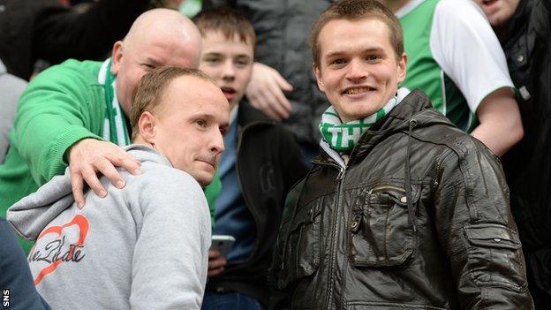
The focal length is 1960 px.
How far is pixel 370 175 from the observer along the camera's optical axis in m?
7.01

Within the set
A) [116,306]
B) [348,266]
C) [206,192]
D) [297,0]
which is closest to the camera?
[116,306]

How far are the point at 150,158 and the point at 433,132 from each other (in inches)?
45.0

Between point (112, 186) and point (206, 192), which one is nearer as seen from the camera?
point (112, 186)

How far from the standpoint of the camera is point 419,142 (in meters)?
6.95

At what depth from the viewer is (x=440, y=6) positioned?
29.3 ft

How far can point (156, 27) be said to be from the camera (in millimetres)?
8164

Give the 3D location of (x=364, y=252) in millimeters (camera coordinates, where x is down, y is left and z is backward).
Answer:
(335, -306, -6777)

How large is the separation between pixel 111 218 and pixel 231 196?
12.2ft

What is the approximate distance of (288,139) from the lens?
9937 millimetres

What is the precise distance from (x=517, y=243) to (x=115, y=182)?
135cm

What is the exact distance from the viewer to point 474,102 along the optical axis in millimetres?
8398

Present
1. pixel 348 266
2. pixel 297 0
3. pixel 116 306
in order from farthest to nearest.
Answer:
pixel 297 0 > pixel 348 266 > pixel 116 306

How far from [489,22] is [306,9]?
4.91 ft

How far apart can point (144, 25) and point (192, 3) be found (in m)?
4.46

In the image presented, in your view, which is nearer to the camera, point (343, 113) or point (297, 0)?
point (343, 113)

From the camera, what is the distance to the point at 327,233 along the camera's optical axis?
709 cm

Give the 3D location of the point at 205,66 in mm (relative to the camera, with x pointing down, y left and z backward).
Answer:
(-445, 354, -9898)

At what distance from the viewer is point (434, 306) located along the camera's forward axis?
6508 millimetres

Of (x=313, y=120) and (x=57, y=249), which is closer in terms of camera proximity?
(x=57, y=249)

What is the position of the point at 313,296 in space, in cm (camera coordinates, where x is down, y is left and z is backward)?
(50, -14, -698)

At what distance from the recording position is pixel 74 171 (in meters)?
6.54

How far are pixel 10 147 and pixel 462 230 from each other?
9.93ft
